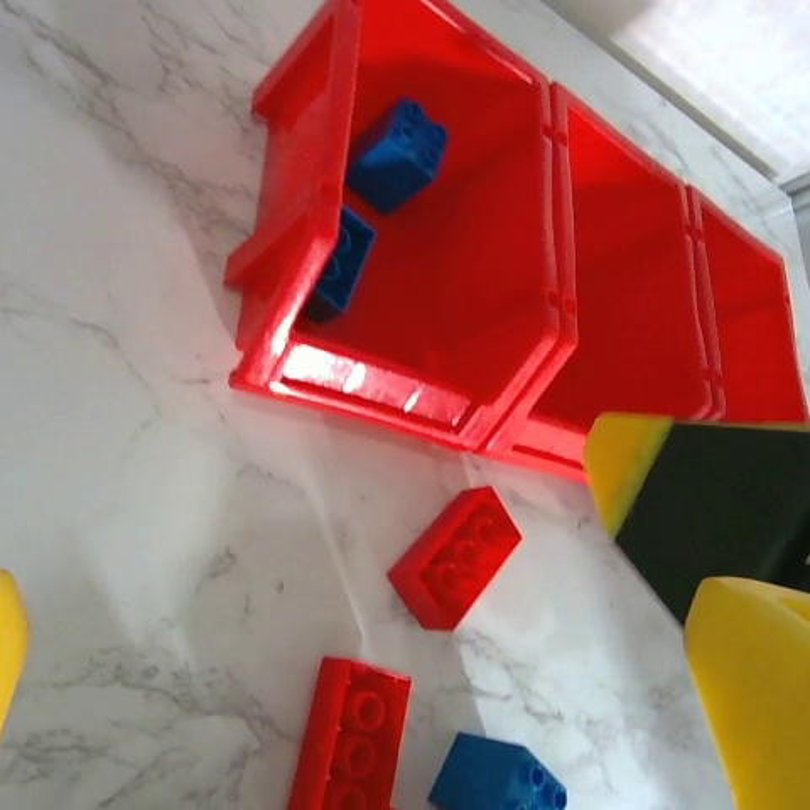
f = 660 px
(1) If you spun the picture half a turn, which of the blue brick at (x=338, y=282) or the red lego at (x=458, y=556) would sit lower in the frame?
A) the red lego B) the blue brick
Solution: B
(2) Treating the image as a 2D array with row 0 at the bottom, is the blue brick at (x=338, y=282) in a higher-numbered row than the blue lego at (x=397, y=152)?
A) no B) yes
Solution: A
